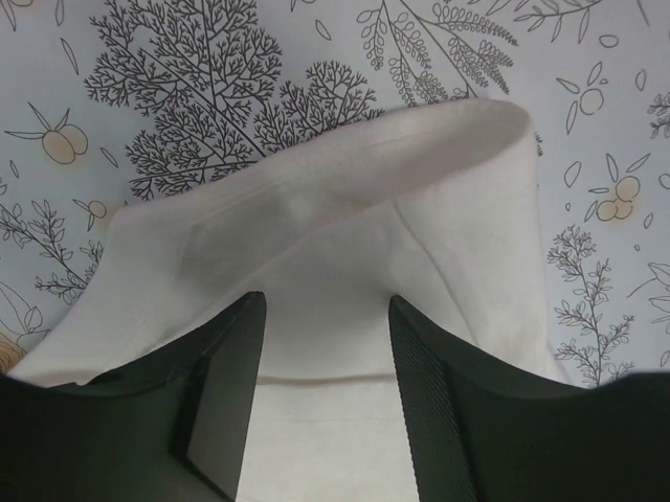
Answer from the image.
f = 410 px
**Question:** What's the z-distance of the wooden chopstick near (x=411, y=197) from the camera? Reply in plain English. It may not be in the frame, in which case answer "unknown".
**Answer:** unknown

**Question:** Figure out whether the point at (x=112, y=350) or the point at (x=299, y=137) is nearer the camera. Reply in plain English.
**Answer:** Of the point at (x=112, y=350) and the point at (x=299, y=137), the one nearer the lens is the point at (x=299, y=137).

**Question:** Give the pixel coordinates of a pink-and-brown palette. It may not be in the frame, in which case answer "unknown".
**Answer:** unknown

